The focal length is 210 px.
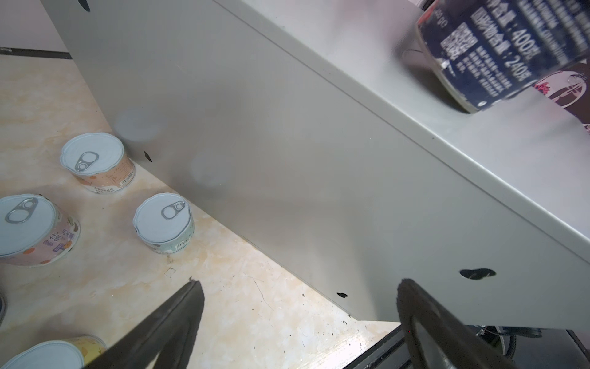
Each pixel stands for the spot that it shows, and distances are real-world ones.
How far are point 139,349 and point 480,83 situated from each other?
0.183 metres

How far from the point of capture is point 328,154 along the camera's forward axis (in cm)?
15.2

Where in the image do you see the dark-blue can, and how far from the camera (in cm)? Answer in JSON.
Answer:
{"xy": [498, 57], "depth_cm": 10.4}

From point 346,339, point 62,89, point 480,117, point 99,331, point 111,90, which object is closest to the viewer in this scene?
point 480,117

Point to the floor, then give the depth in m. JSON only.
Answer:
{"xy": [96, 287], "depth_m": 0.291}

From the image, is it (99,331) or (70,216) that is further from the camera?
(70,216)

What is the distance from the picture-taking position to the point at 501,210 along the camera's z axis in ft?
0.394

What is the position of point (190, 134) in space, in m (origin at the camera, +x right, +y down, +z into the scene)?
(-0.118, -0.042, 0.226)

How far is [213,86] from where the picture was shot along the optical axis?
16.2 cm

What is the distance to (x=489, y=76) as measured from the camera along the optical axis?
0.110 meters

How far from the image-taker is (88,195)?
1.117 ft

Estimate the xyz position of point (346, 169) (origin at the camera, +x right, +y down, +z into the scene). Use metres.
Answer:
(0.036, -0.004, 0.154)

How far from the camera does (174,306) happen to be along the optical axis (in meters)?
0.077

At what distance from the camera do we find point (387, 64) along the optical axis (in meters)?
0.127

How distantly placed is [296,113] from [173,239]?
0.886 feet

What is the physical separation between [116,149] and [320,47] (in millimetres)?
375

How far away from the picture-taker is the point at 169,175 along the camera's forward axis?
0.344 meters

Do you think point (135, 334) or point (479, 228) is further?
point (479, 228)

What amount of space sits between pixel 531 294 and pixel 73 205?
1.831 ft
